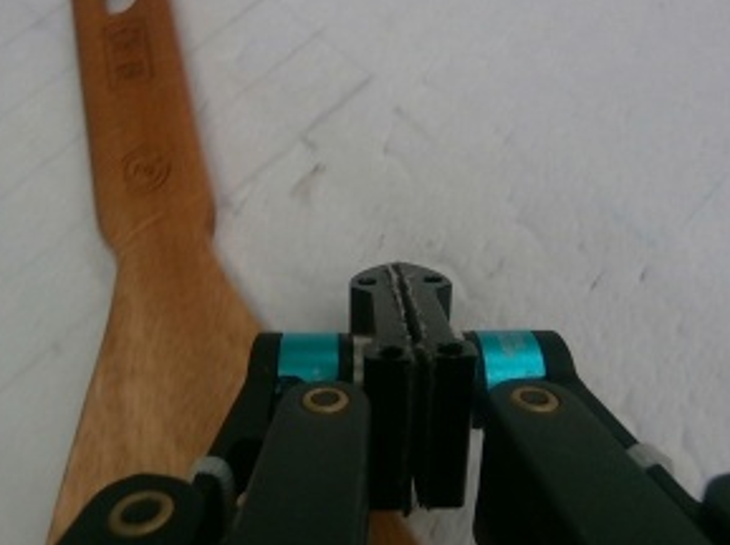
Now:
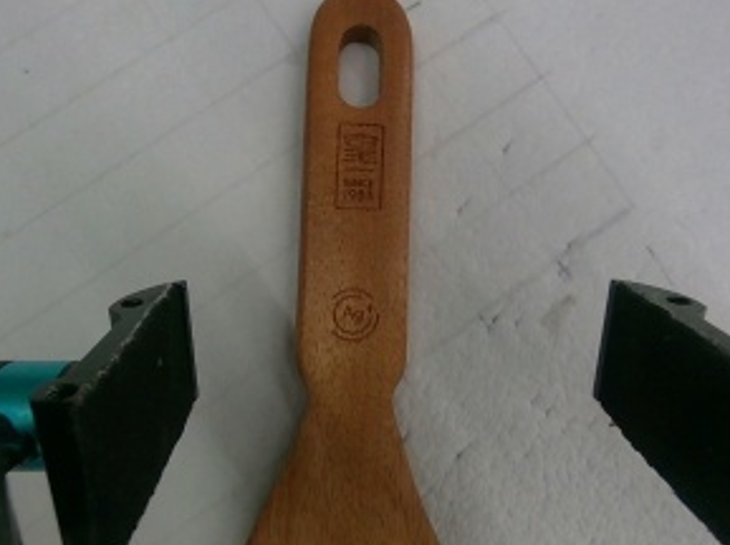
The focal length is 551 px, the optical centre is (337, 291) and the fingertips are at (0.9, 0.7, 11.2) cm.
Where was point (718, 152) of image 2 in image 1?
[453, 17]
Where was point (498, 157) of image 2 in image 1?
[232, 62]
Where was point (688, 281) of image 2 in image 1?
[444, 130]
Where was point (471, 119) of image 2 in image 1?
[204, 37]
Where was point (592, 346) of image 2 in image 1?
[350, 209]
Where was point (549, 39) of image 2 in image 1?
out of view
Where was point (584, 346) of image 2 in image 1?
[342, 210]
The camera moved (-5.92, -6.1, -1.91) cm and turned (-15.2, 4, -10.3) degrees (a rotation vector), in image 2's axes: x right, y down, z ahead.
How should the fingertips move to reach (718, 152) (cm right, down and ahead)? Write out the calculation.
Same point in image 1: (453, 17)
Lens distortion: small
With the camera's turn undone = (453, 17) rotated by (15.2, -4, 10.3) degrees = (501, -162)
Shift in y = -162 - 152 = -314 px
Pixels from centre = -162 - 291 = -453 px
Depth = (focal length * move down - pixels from centre * move ahead) / shift = (551 * (-6.1) - (-453) * (-1.91)) / (-314) = (-3361.1 - 865.23) / (-314) = -4226.33 / (-314) = 13.5 cm
Right of the camera = (x - centre x) * depth / focal length = (718 - 337) * 13.5 / 551 = 9.3 cm
Down from the camera = (y - centre y) * depth / focal length = (152 - 291) * 13.5 / 551 = -3.4 cm
From the fingertips = (right, down, depth) - fingertips = (9.3, -3.4, 13.5) - (0.9, 0.7, 11.2) = (8.4, -4.1, 2.3) cm
Between the fingers? no
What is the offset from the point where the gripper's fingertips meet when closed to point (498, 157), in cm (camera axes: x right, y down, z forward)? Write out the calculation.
Same point in image 1: (232, 62)
Lens distortion: small
With the camera's turn undone = (232, 62) rotated by (15.2, -4, 10.3) degrees = (235, -164)
Shift in y = -164 - 157 = -321 px
Pixels from centre = -164 - 291 = -455 px
Depth = (focal length * move down - pixels from centre * move ahead) / shift = (551 * (-6.1) - (-455) * (-1.91)) / (-321) = (-3361.1 - 869.05) / (-321) = -4230.15 / (-321) = 13.2 cm
Right of the camera = (x - centre x) * depth / focal length = (498 - 337) * 13.2 / 551 = 3.9 cm
Down from the camera = (y - centre y) * depth / focal length = (157 - 291) * 13.2 / 551 = -3.2 cm
From the fingertips = (right, down, depth) - fingertips = (3.9, -3.2, 13.2) - (0.9, 0.7, 11.2) = (3.0, -3.9, 2.0) cm
Between the fingers? no
